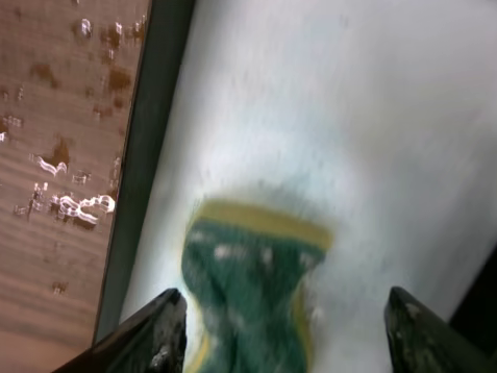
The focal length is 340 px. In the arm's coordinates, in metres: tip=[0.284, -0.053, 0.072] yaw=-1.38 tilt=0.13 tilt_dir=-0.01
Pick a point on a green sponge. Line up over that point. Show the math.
Green sponge: at (254, 248)
Going straight down, the gripper lands at: (280, 202)
Gap right in the picture ≈ -0.012 m
Gap up in the picture ≈ -0.007 m
Picture right, in the arm's axes = (cos(yaw), sin(yaw)) = (cos(-1.38), sin(-1.38)) = (0.190, -0.982)
Picture up, in the arm's axes = (-sin(yaw), cos(yaw)) = (0.982, 0.190)
Move = gap right * picture right + gap up * picture up = -0.012 * (0.190, -0.982) + (-0.007) * (0.982, 0.190) = (-0.009, 0.010) m
Target = tip + move = (0.284, -0.053) + (-0.009, 0.010) = (0.275, -0.043) m
Distance to move = sqrt((-0.009)^2 + 0.010^2) = 0.013 m
Already lined up (within 0.02 m)? 0.013 < 0.02, so yes
